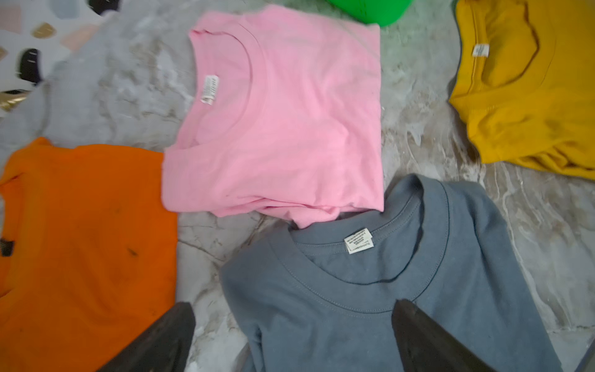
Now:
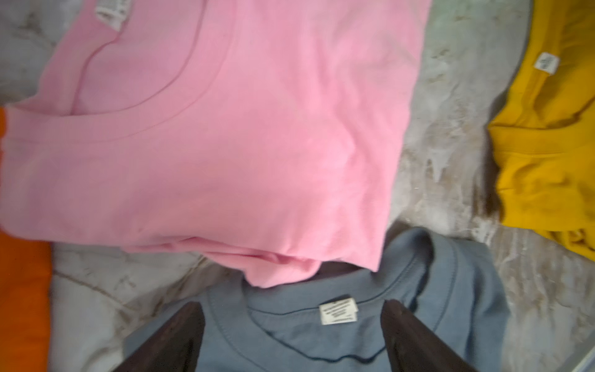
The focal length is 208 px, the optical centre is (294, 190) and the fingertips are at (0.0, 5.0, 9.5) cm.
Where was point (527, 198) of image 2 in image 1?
[494, 138]
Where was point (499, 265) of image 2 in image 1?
[500, 200]
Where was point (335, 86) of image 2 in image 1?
[327, 101]
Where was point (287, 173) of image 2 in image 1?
[307, 155]
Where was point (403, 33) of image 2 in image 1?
[364, 62]
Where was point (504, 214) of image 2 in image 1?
[480, 154]
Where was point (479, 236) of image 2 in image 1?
[471, 179]
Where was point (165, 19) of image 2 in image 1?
[232, 93]
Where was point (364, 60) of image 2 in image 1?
[342, 82]
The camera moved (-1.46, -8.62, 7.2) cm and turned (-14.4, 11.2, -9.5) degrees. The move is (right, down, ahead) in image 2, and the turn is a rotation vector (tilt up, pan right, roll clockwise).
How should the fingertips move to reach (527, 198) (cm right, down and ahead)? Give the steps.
In image 1: (494, 138)
Lens distortion: small
Without the rotation = (494, 138) rotated by (14.4, -11.2, 9.5) degrees = (447, 120)
Disparity in x = 447 - 527 = -80 px
Pixels from centre = 447 - 294 = 153 px
Depth = (focal length * move right - pixels from centre * move ahead) / disparity = (208 * (-1.46) - 153 * 7.2) / (-80) = (-303.68 - 1101.6) / (-80) = -1405.28 / (-80) = 17.6 cm
Right of the camera = (x - centre x) * depth / focal length = (527 - 294) * 17.6 / 208 = 19.7 cm
Down from the camera = (y - centre y) * depth / focal length = (198 - 190) * 17.6 / 208 = 0.7 cm
Offset = (right, down, depth) - fingertips = (19.7, 0.7, 17.6) - (0.0, 5.0, 9.5) = (19.7, -4.3, 8.1) cm
Would closing now pinch that exact spot? no
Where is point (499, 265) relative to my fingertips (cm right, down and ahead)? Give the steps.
In image 1: (500, 200)
Lens distortion: small
Without the rotation = (500, 200) rotated by (14.4, -11.2, 9.5) degrees = (432, 176)
Disparity in y = 176 - 265 = -89 px
Pixels from centre = 176 - 190 = -14 px
Depth = (focal length * move down - pixels from centre * move ahead) / disparity = (208 * (-8.62) - (-14) * 7.2) / (-89) = (-1792.96 - (-100.8)) / (-89) = -1692.16 / (-89) = 19.0 cm
Right of the camera ≈ 18.8 cm
Down from the camera ≈ 6.4 cm
Offset = (right, down, depth) - fingertips = (18.8, 6.4, 19.0) - (0.0, 5.0, 9.5) = (18.8, 1.4, 9.5) cm
Would closing now pinch that exact spot? no
